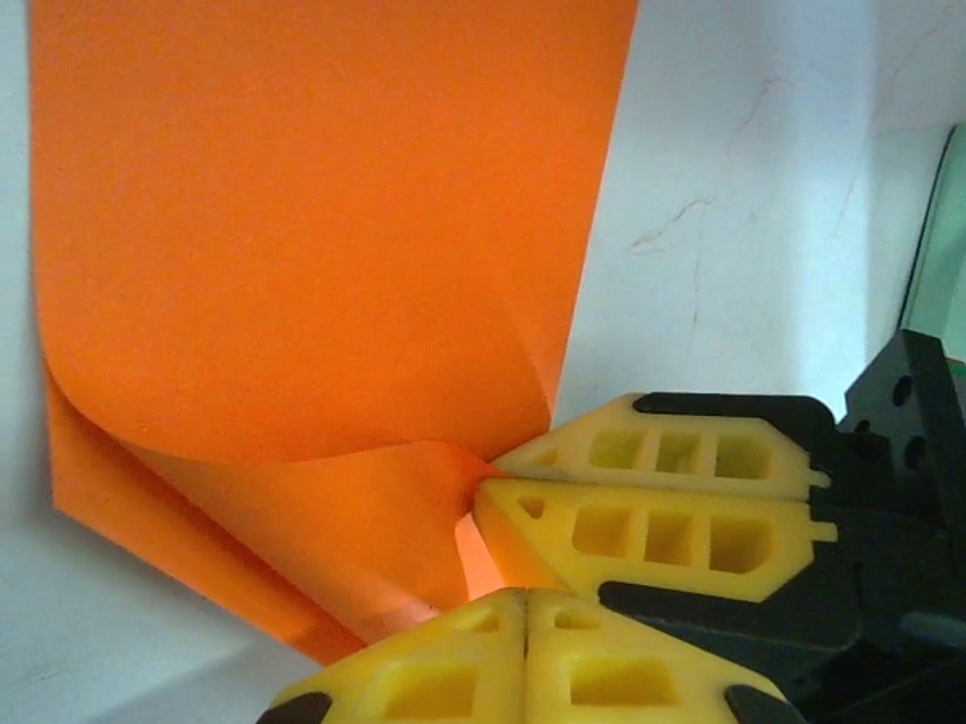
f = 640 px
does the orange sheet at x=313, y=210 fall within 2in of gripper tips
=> no
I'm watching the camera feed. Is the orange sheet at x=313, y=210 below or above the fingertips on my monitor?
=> above
